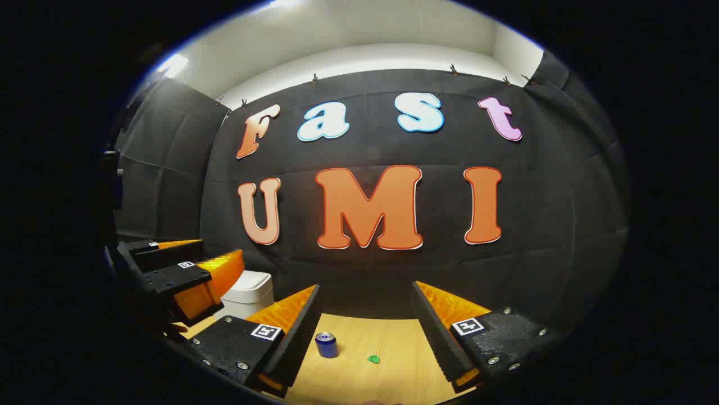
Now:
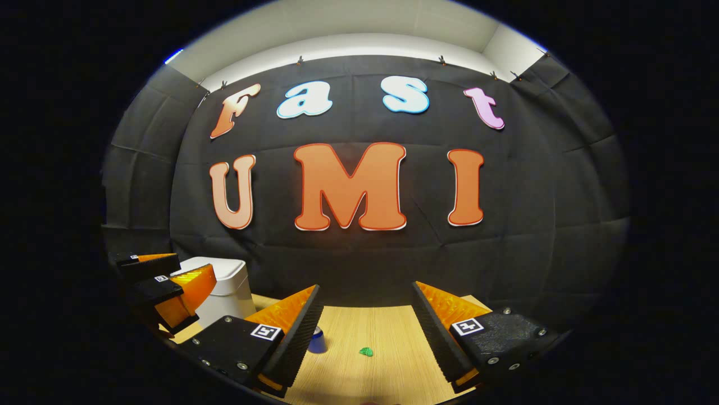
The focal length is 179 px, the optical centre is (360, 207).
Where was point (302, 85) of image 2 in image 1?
[319, 106]
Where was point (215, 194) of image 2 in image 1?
[244, 212]
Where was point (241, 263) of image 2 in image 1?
[267, 276]
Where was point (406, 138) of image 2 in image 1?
[422, 158]
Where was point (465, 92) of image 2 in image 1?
[479, 103]
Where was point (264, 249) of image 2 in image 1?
[289, 264]
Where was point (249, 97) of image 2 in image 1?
[270, 118]
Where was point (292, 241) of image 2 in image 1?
[316, 257]
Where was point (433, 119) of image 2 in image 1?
[449, 136]
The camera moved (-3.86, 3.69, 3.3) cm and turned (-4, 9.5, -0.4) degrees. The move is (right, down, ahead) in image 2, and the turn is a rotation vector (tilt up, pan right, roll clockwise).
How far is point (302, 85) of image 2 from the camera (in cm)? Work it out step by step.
Match in image 1: (319, 106)
Lens distortion: too large to triangulate
Estimated depth ≈ 57.3 cm
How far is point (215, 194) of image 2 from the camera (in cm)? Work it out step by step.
Match in image 1: (244, 212)
Lens distortion: too large to triangulate
Estimated depth ≈ 58.4 cm
